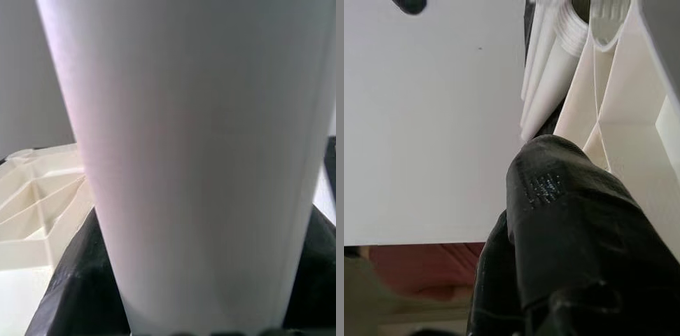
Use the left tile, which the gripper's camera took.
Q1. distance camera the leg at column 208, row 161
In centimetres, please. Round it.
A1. 5 centimetres

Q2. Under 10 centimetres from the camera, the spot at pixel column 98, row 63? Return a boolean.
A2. true

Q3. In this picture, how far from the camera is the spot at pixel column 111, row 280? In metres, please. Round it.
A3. 0.06 metres

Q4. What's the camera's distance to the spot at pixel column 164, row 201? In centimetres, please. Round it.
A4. 5 centimetres

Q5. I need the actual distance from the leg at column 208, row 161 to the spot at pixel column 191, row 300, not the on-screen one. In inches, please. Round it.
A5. 1 inch

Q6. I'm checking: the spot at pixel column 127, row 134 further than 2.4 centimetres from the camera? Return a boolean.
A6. true

